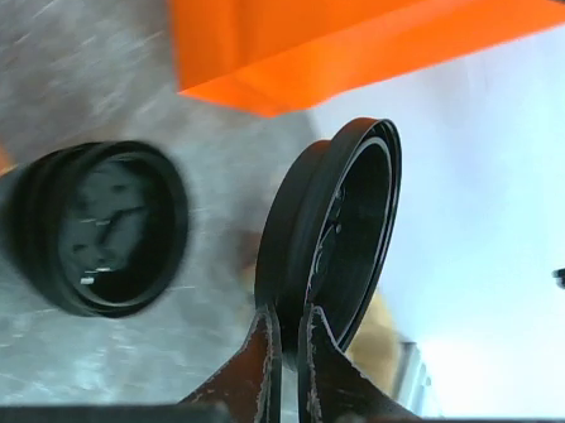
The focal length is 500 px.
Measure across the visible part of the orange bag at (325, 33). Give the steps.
Real span ≈ 24.6 cm
Edge pixels: (175, 33), (528, 33)
Span in the image = 528 − 175 = 353 px
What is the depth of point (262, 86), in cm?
35.8
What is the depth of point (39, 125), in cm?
26.7
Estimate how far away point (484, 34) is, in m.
0.327
